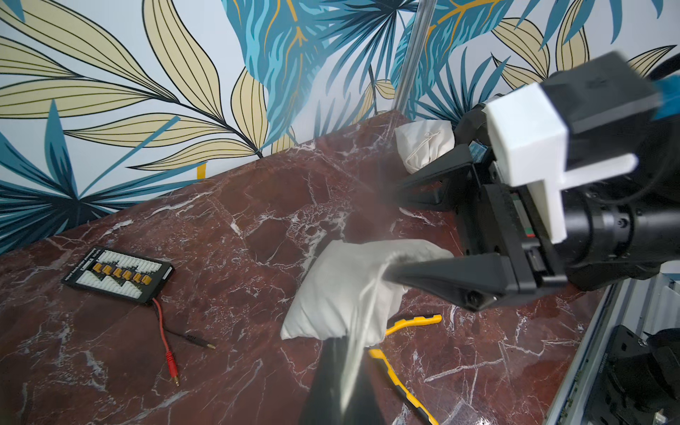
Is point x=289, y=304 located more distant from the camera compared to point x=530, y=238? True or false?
true
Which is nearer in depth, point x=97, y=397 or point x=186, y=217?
point x=97, y=397
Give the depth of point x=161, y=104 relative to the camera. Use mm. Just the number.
426
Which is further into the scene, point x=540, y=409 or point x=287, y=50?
point x=287, y=50
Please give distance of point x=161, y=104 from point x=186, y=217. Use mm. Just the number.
202
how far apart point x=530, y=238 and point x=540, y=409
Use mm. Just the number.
386
